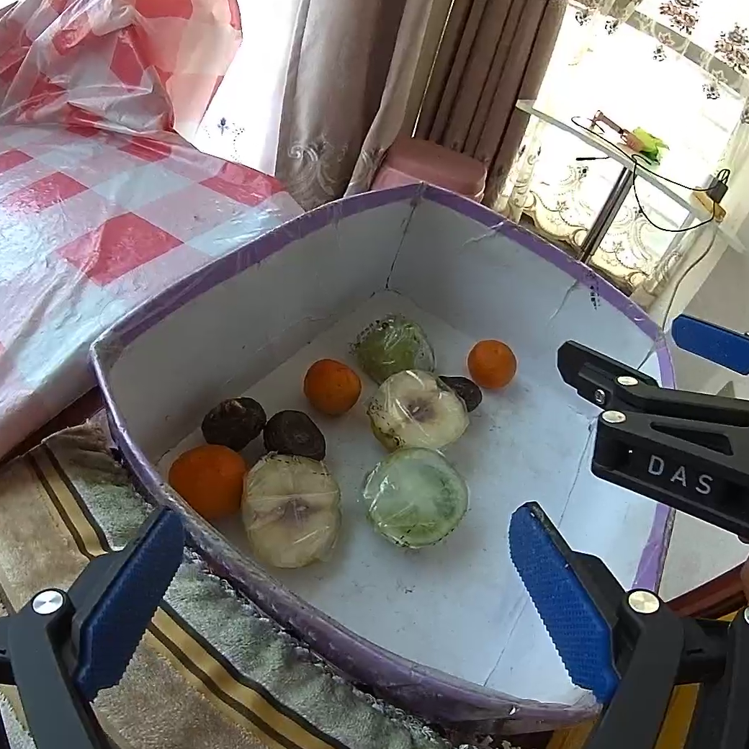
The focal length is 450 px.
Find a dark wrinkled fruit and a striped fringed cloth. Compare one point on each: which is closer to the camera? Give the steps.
Dark wrinkled fruit: pixel (291, 432), depth ≈ 26.3 cm
Striped fringed cloth: pixel (222, 715), depth ≈ 9.7 cm
Compare the depths: 9.7 < 26.3
Closer to the camera: striped fringed cloth
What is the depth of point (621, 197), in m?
1.092
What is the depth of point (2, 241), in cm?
19.8
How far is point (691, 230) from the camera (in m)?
1.193
